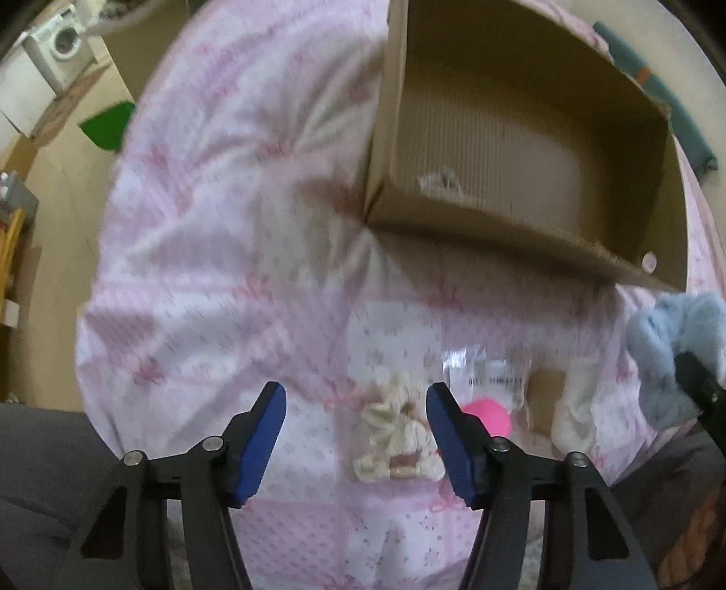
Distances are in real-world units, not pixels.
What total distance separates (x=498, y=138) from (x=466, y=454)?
0.800 ft

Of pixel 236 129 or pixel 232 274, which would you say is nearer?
pixel 232 274

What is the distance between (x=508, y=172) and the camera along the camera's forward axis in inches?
8.17

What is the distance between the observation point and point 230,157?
0.628 feet

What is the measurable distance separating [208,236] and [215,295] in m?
0.040

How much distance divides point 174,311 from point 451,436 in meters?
0.164

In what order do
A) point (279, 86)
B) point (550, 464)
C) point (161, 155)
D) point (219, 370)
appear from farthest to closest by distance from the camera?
1. point (279, 86)
2. point (161, 155)
3. point (219, 370)
4. point (550, 464)

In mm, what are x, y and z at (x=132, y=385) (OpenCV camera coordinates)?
(-149, 56, 137)

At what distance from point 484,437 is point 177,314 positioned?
0.561ft

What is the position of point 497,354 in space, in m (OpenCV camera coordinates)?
(0.092, 0.040, 0.180)

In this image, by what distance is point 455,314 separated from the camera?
183 millimetres

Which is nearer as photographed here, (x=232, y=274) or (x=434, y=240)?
(x=232, y=274)

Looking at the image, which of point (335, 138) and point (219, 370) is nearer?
point (219, 370)

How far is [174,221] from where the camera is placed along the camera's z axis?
0.164m

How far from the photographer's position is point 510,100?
0.669ft

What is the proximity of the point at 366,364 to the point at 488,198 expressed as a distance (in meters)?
0.158

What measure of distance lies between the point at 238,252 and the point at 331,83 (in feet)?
0.617

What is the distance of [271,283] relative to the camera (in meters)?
0.171

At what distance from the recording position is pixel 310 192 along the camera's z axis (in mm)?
182

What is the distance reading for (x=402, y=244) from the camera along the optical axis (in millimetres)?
191

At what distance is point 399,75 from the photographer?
99 mm

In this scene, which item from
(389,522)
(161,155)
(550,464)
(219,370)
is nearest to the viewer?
(550,464)

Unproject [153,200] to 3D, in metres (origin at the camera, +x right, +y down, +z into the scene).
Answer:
(-0.172, -0.081, 0.185)
